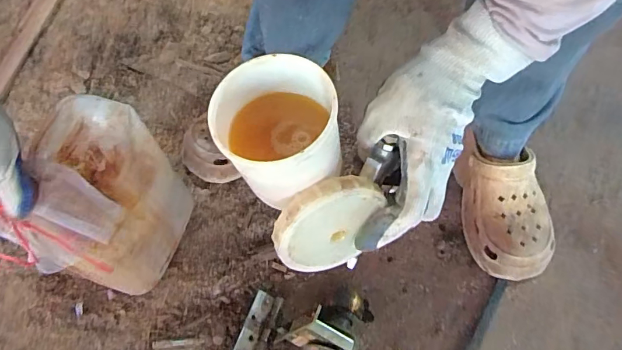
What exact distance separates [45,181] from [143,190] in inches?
4.33

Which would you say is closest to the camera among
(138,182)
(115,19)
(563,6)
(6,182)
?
(563,6)

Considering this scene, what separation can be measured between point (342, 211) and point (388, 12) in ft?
2.403

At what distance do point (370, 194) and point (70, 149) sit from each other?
0.341 metres

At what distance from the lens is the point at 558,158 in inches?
30.99

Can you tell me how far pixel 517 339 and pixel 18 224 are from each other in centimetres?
63.7

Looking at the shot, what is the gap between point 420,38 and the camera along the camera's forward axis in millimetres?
916

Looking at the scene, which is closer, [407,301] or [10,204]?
[10,204]

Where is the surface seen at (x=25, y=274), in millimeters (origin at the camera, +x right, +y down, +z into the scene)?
(-446, 155, 679)

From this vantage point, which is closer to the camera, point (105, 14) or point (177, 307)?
point (177, 307)

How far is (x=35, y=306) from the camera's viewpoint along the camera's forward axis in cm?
65.1

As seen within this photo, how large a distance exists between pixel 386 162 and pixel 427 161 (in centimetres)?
3.4

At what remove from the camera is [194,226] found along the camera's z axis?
0.708 metres

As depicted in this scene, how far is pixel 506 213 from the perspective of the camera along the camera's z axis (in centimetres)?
65.8

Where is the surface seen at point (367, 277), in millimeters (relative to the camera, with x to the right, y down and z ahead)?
(85, 155, 687)

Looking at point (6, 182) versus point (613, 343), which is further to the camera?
point (613, 343)

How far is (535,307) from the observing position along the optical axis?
66.9 centimetres

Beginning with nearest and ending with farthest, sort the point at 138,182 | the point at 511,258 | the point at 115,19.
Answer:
the point at 138,182 < the point at 511,258 < the point at 115,19

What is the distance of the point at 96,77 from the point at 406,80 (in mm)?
705

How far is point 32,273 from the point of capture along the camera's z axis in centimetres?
67.9

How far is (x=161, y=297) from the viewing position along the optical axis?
2.151 ft

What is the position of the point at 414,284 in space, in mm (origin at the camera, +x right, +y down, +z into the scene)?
(154, 164, 687)

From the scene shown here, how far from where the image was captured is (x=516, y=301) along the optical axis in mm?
672
